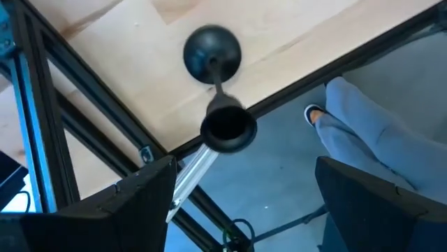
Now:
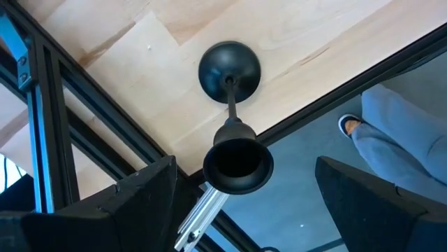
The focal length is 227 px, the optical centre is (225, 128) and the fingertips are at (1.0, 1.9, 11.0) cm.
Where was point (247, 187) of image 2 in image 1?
[234, 147]
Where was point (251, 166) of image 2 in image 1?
[238, 131]
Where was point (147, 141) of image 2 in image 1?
[130, 118]
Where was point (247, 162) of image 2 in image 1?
[234, 127]
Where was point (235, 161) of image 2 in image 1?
[225, 126]
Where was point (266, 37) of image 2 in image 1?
[248, 24]
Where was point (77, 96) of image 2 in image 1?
[59, 68]
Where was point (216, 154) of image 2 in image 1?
[209, 121]
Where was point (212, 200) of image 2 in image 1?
[193, 172]
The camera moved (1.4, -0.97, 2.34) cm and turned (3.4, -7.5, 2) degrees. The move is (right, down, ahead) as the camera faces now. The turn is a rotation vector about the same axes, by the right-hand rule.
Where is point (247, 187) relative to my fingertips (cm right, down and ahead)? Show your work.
In image 1: (234, 147)
Lens distortion: small
With the camera's turn undone = (234, 147) rotated by (-3.4, 7.5, -2) degrees = (265, 160)
Disparity in y = 160 - 187 = -27 px
Pixels from centre = 160 - 128 = 32 px
Depth = (focal length × move down - pixels from centre × move ahead) / disparity = (227 × (-0.97) - 32 × 2.34) / (-27) = (-220.19 - 74.88) / (-27) = -295.07 / (-27) = 10.9 cm
Right of the camera = (x - centre x) × depth / focal length = (247 - 225) × 10.9 / 227 = 1.1 cm
Down from the camera = (y - centre y) × depth / focal length = (187 - 128) × 10.9 / 227 = 2.8 cm
From the fingertips = (right, down, depth) - fingertips = (1.1, 2.8, 10.9) - (1.0, 1.9, 11.0) = (0.1, 0.9, -0.1) cm
Between the fingers? yes
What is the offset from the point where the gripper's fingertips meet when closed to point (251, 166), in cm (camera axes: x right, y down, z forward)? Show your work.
In image 1: (238, 131)
Lens distortion: small
With the camera's turn undone = (238, 131) rotated by (-3.4, 7.5, -2) degrees = (269, 144)
Disparity in y = 144 - 166 = -22 px
Pixels from centre = 144 - 128 = 16 px
Depth = (focal length × move down - pixels from centre × move ahead) / disparity = (227 × (-0.97) - 16 × 2.34) / (-22) = (-220.19 - 37.44) / (-22) = -257.63 / (-22) = 11.7 cm
Right of the camera = (x - centre x) × depth / focal length = (251 - 225) × 11.7 / 227 = 1.3 cm
Down from the camera = (y - centre y) × depth / focal length = (166 - 128) × 11.7 / 227 = 2.0 cm
From the fingertips = (right, down, depth) - fingertips = (1.3, 2.0, 11.7) - (1.0, 1.9, 11.0) = (0.3, 0.1, 0.7) cm
Between the fingers? maybe
